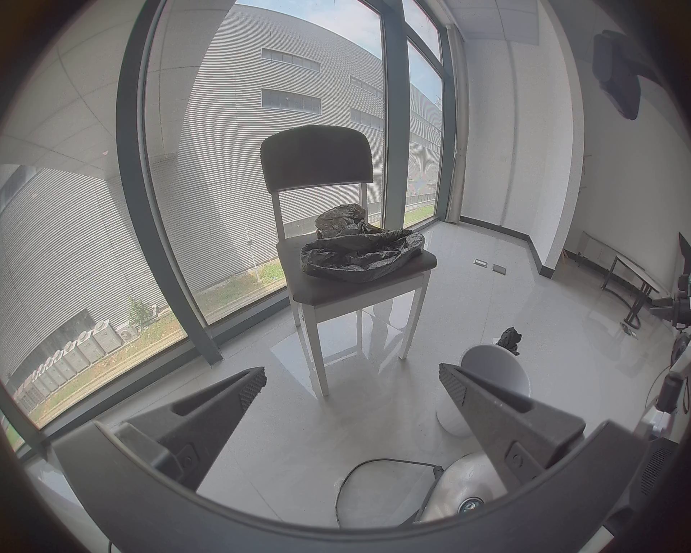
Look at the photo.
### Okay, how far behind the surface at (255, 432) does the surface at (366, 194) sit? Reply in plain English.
The front-to-back separation from the surface at (255, 432) back to the surface at (366, 194) is 10.0 inches.

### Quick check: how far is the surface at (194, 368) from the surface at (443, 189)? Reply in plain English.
Straight-line distance, the surface at (194, 368) to the surface at (443, 189): 122.5 inches.

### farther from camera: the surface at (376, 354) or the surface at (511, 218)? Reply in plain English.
Between the surface at (376, 354) and the surface at (511, 218), the object deeper in the scene is the surface at (511, 218).

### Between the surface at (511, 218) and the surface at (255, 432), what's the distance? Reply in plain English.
The distance from the surface at (511, 218) to the surface at (255, 432) is 133.8 inches.

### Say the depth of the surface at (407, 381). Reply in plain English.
In camera coordinates, the surface at (407, 381) has a depth of 23.9 inches.

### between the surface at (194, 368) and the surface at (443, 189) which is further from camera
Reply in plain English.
Measured from the camera, the farther of the surface at (194, 368) and the surface at (443, 189) is the surface at (443, 189).

